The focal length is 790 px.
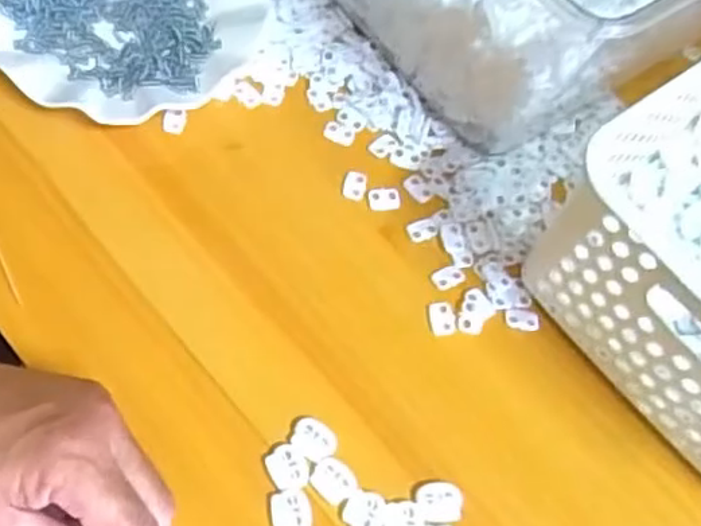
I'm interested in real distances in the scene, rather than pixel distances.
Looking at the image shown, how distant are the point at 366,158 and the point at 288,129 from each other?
0.052 metres

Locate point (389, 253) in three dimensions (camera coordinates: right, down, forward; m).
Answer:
(0.020, -0.005, 0.479)

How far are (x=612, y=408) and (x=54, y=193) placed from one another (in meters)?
0.336

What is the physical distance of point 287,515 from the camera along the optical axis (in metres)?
0.389

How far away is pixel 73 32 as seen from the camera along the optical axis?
0.490 metres

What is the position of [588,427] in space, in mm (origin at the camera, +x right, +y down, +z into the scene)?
(124, 89, 455)

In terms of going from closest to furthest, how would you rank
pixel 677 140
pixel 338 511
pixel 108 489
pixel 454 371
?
pixel 108 489 → pixel 338 511 → pixel 454 371 → pixel 677 140

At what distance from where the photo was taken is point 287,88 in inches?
20.35

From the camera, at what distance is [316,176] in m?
0.494

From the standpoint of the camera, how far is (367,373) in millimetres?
440

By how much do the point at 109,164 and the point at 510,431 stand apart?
274 mm

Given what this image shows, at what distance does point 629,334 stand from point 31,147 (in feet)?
1.127

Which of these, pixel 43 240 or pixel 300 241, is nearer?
pixel 43 240

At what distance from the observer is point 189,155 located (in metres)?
0.482

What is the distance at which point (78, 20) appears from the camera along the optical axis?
494mm

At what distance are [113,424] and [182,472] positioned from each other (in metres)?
0.093

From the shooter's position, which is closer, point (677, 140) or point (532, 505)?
point (532, 505)

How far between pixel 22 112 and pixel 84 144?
0.144 ft

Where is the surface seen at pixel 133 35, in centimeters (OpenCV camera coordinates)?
(-13.9, -14.6, 50.1)

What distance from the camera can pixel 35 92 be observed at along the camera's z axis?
17.54 inches

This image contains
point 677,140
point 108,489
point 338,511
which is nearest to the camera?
point 108,489

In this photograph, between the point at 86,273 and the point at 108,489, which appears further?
the point at 86,273

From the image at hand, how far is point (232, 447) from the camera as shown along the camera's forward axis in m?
0.401
